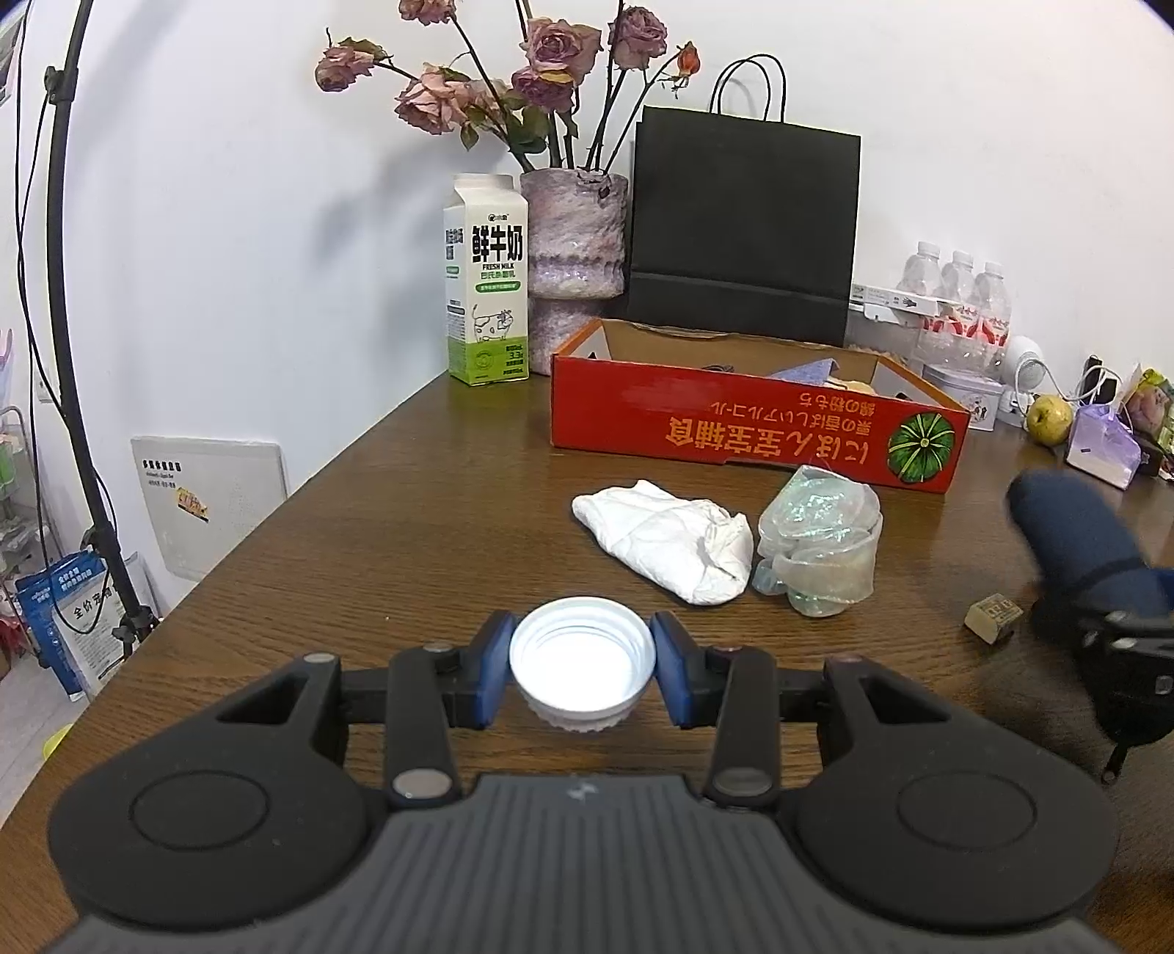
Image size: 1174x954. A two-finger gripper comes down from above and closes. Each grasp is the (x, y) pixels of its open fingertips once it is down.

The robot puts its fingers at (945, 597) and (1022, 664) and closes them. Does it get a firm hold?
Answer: Yes

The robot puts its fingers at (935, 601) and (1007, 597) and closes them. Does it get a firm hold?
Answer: No

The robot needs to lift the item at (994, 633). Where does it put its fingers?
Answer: [[965, 601], [1021, 647]]

